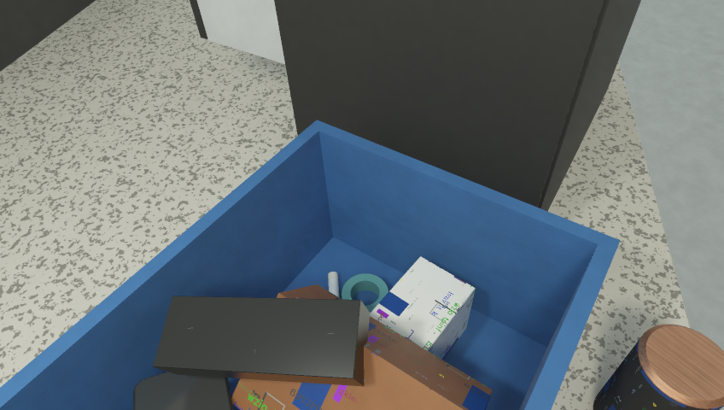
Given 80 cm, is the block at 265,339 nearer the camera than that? Yep
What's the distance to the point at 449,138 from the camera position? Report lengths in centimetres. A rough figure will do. Roughly 51 cm
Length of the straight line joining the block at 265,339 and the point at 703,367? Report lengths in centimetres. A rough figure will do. Roughly 32 cm
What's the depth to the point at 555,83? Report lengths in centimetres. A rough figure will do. Roughly 41 cm
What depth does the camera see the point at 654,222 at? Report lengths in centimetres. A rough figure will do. Roughly 61 cm
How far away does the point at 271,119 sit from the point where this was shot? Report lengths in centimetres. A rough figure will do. Roughly 79 cm
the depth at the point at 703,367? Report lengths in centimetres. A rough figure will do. Roughly 35 cm
